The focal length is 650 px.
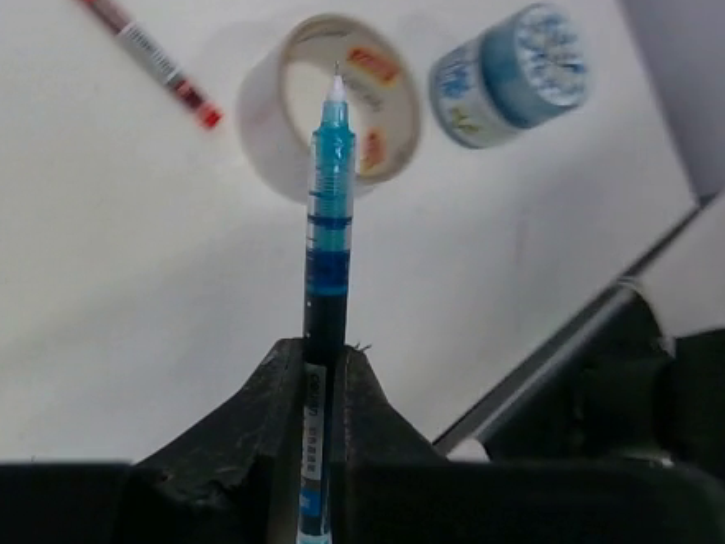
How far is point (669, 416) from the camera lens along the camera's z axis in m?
0.356

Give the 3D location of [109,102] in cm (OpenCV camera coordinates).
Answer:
(-11.4, -7.6, 29.0)

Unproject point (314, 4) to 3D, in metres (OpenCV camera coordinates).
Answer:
(-0.027, -0.151, 0.366)

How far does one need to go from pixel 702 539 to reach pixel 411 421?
336 millimetres

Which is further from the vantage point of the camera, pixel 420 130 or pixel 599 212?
pixel 599 212

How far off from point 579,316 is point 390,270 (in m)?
0.169

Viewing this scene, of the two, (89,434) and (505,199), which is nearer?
(89,434)

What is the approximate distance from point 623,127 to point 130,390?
43.4 cm

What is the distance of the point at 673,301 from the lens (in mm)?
518

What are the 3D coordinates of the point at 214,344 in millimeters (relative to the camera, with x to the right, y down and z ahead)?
(-69, 34, 301)

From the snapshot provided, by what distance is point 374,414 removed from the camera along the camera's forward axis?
0.329 ft

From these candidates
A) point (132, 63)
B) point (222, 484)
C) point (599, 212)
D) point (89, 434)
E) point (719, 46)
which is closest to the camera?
point (222, 484)

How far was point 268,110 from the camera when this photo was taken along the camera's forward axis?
0.989 feet

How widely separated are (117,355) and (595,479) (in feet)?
0.882

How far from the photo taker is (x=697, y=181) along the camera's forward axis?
0.610 meters

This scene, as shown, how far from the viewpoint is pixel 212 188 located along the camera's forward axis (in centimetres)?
31.3

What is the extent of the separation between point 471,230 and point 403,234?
0.055 meters

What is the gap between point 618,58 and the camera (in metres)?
0.539

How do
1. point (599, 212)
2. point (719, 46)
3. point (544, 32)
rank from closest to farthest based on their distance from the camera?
point (544, 32) < point (599, 212) < point (719, 46)

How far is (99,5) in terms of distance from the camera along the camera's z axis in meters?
0.288

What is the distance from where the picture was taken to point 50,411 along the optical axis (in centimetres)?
25.6

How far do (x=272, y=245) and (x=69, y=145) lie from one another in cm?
10.4

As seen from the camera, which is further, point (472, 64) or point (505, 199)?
point (505, 199)
